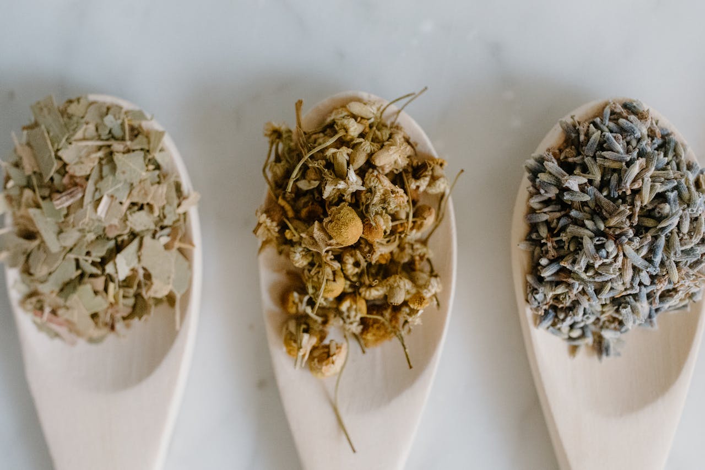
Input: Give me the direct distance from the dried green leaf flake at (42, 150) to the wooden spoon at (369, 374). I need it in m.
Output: 0.110
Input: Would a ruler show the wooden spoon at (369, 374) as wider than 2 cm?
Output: yes
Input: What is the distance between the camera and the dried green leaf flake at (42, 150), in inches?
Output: 6.3
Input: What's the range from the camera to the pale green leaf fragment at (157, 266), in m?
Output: 0.166
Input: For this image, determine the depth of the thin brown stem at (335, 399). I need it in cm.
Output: 17.2
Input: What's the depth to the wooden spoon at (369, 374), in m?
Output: 0.173
